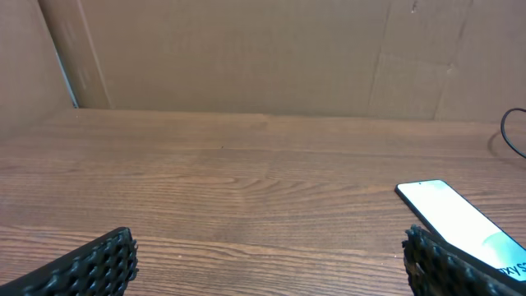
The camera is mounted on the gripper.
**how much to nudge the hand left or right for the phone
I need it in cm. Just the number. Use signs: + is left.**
-22.8

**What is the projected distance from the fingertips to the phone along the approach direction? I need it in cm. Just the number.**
18.3

